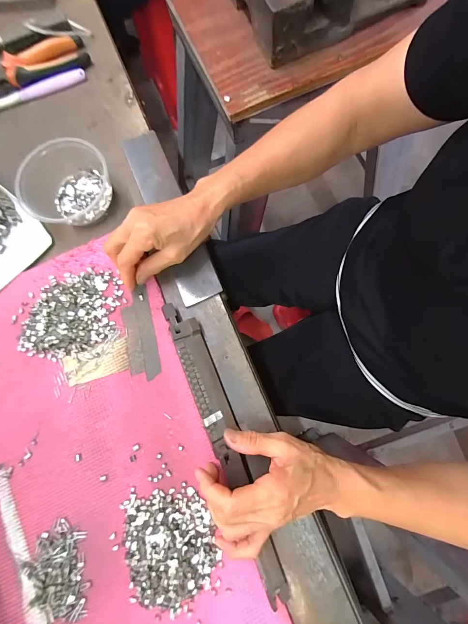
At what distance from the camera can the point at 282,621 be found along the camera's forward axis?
0.29 m

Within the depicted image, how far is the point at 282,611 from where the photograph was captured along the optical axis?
29.0cm

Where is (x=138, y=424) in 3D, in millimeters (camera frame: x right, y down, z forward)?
(-104, 122, 334)

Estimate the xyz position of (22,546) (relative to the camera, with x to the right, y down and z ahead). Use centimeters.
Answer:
(-21.7, 24.1, 32.8)

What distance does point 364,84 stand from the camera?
0.935 feet

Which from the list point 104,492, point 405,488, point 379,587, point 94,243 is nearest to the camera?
point 405,488

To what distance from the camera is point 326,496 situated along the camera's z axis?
0.928 feet

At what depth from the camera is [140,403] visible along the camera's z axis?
33.8 centimetres

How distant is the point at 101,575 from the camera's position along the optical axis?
31.6 cm

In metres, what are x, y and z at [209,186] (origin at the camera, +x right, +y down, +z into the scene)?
(-0.026, -0.136, 0.308)

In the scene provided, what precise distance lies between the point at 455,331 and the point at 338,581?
273 mm

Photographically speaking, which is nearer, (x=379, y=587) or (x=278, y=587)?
(x=278, y=587)

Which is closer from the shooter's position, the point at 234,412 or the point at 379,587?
the point at 234,412

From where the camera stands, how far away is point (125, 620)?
306 millimetres

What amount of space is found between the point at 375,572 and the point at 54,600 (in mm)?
842

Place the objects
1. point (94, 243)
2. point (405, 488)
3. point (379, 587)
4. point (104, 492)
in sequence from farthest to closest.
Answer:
point (379, 587) > point (94, 243) > point (104, 492) > point (405, 488)

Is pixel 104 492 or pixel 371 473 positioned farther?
pixel 104 492

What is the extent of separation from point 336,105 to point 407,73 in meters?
0.07

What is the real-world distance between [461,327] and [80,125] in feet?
1.75

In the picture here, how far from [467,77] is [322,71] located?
0.998 ft

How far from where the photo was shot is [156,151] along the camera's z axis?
38.4 cm

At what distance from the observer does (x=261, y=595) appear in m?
0.29

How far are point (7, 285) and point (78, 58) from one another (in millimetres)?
337
